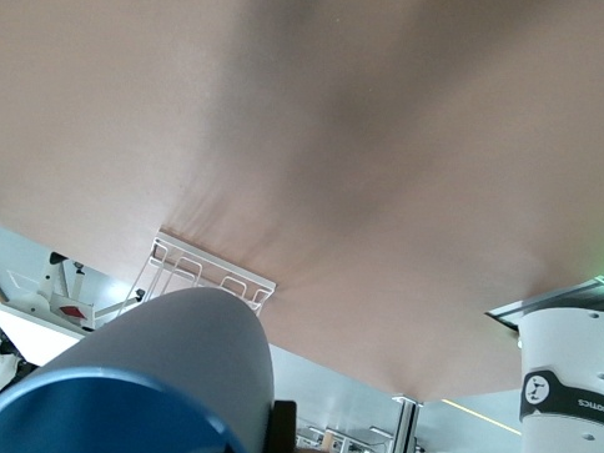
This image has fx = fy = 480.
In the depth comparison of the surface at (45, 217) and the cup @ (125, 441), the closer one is the cup @ (125, 441).
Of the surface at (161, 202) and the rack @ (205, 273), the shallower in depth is the surface at (161, 202).
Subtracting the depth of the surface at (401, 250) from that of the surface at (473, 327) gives 125 mm.
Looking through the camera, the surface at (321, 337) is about 1048 mm away.
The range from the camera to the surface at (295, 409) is 146 mm.
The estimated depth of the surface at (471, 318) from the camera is 758 mm.
